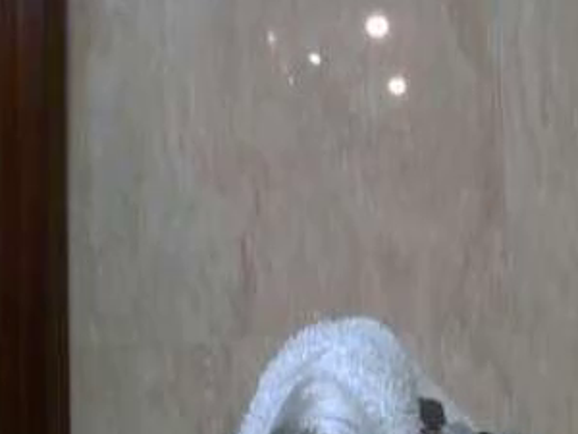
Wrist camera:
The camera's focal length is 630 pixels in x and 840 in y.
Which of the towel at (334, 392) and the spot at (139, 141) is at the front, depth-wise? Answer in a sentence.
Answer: Of the two, the towel at (334, 392) and the spot at (139, 141), the one nearest the camera is the towel at (334, 392).
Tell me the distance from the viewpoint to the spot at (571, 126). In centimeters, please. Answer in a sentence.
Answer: From the lens, the spot at (571, 126) is about 31.6cm away.
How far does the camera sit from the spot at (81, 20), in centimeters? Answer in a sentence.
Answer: Measured from the camera, the spot at (81, 20) is 38.4cm away.
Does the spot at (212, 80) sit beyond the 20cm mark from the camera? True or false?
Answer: True.
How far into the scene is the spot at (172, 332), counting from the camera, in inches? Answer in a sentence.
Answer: The estimated depth of the spot at (172, 332) from the camera is 14.2in.
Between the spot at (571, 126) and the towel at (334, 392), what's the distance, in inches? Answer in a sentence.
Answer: distance from the spot at (571, 126) to the towel at (334, 392) is roughly 8.2in
